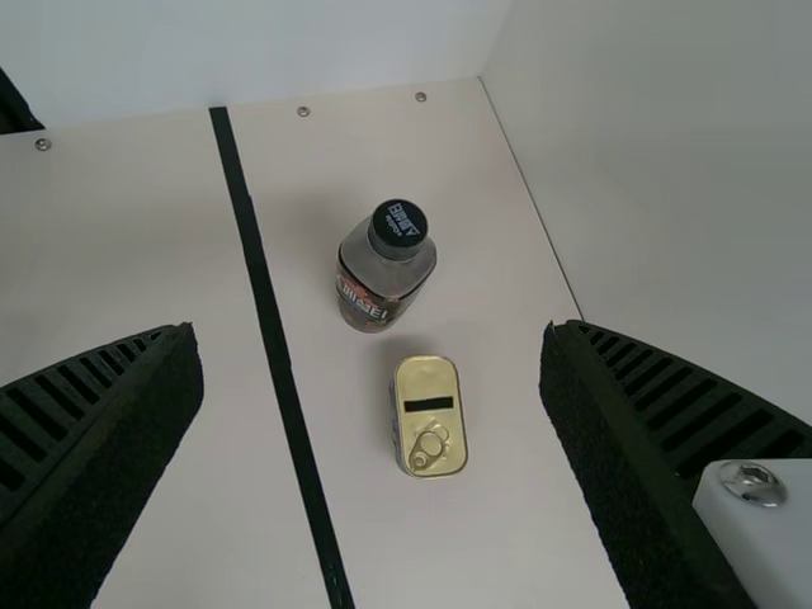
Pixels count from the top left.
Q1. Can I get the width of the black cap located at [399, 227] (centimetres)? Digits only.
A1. 3.8

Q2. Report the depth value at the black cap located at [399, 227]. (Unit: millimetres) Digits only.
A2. 337

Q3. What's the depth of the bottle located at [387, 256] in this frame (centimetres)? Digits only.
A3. 34.5

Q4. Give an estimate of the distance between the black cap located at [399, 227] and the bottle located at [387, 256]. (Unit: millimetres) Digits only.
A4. 22

